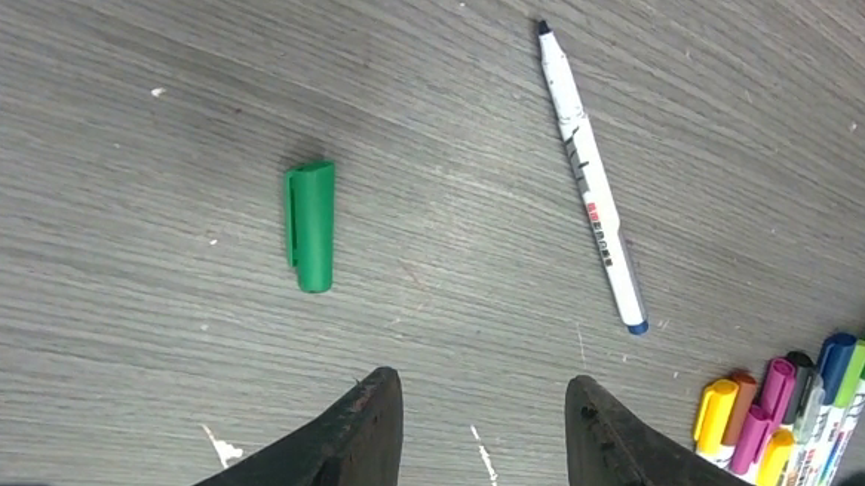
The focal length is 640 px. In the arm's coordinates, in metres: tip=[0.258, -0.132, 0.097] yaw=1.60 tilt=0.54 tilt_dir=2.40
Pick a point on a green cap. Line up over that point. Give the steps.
Green cap: at (309, 180)
Spot straight below the gripper: (387, 250)
Offset right in the picture ≈ -0.023 m
Offset up in the picture ≈ 0.031 m
Picture right, in the arm's axes = (cos(yaw), sin(yaw)) = (cos(1.60), sin(1.60)) = (-0.029, 1.000)
Picture up, in the arm's axes = (-sin(yaw), cos(yaw)) = (-1.000, -0.029)
Move = offset right × picture right + offset up × picture up = -0.023 × (-0.029, 1.000) + 0.031 × (-1.000, -0.029) = (-0.030, -0.024) m
New position = tip + move = (0.258, -0.132) + (-0.030, -0.024) = (0.228, -0.156) m
Length of the move = √((-0.030)² + (-0.024)²) = 0.038 m
Lined up already (within 0.02 m)? 0.038 ≥ 0.02, so no
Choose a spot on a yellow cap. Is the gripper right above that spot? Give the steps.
Yellow cap: at (720, 391)
Spot straight below the gripper: (387, 250)
Offset right in the picture ≈ 0.155 m
Offset up in the picture ≈ -0.097 m
Picture right, in the arm's axes = (cos(yaw), sin(yaw)) = (cos(1.60), sin(1.60)) = (-0.029, 1.000)
Picture up, in the arm's axes = (-sin(yaw), cos(yaw)) = (-1.000, -0.029)
Move = offset right × picture right + offset up × picture up = 0.155 × (-0.029, 1.000) + (-0.097) × (-1.000, -0.029) = (0.093, 0.158) m
New position = tip + move = (0.258, -0.132) + (0.093, 0.158) = (0.351, 0.026) m
Length of the move = √(0.093² + 0.158²) = 0.183 m
Lined up (within 0.02 m)? 0.183 ≥ 0.02, so no
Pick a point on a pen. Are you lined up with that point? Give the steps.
Pen: at (571, 116)
Spot straight below the gripper: (387, 250)
Offset right in the picture ≈ 0.063 m
Offset up in the picture ≈ 0.042 m
Picture right, in the arm's axes = (cos(yaw), sin(yaw)) = (cos(1.60), sin(1.60)) = (-0.029, 1.000)
Picture up, in the arm's axes = (-sin(yaw), cos(yaw)) = (-1.000, -0.029)
Move = offset right × picture right + offset up × picture up = 0.063 × (-0.029, 1.000) + 0.042 × (-1.000, -0.029) = (-0.044, 0.062) m
New position = tip + move = (0.258, -0.132) + (-0.044, 0.062) = (0.214, -0.070) m
Length of the move = √((-0.044)² + 0.062²) = 0.076 m
Lined up (within 0.02 m)? 0.076 ≥ 0.02, so no
